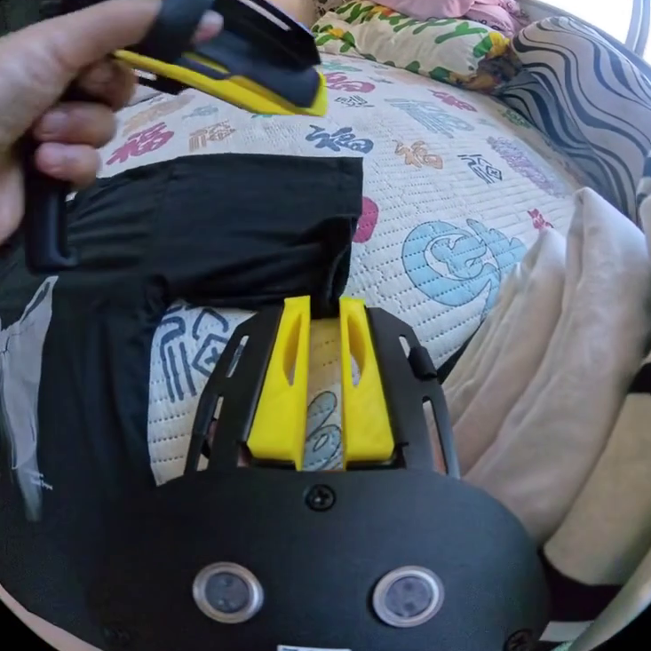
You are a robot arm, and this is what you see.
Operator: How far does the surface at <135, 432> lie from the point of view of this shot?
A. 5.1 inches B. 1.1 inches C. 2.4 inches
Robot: A
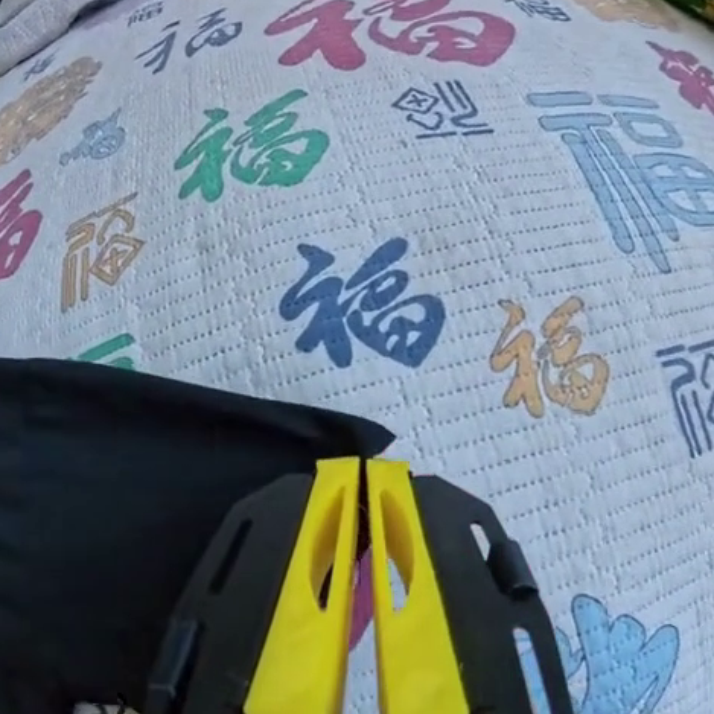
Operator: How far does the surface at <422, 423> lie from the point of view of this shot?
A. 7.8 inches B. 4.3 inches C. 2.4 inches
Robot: A
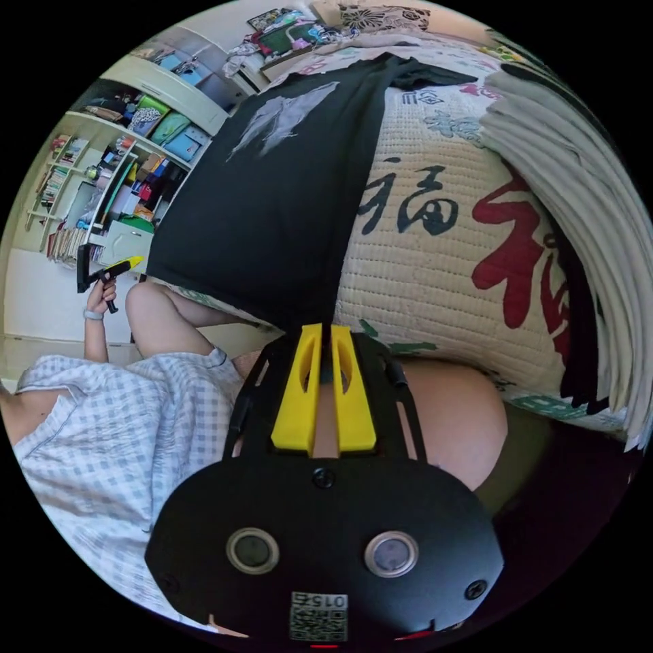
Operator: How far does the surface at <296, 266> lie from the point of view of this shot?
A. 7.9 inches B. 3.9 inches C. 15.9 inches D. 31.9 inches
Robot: A
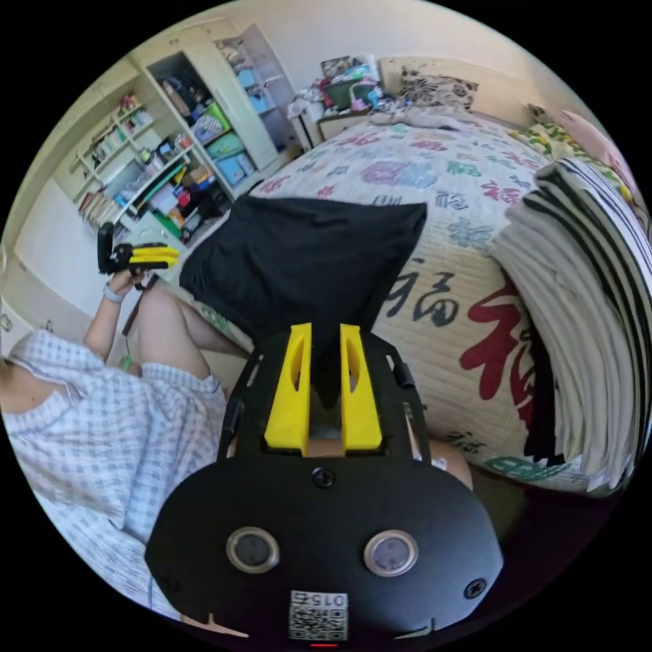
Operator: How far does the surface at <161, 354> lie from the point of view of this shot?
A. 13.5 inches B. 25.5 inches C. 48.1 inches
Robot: A
